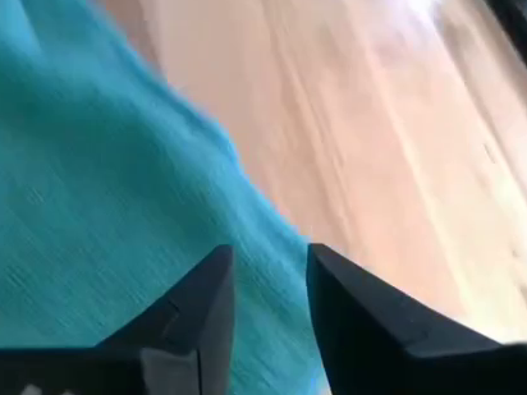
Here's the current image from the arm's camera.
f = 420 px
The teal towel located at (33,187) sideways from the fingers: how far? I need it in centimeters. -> Left: 7.7cm
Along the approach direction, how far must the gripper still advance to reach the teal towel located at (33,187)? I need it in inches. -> About 1.4in
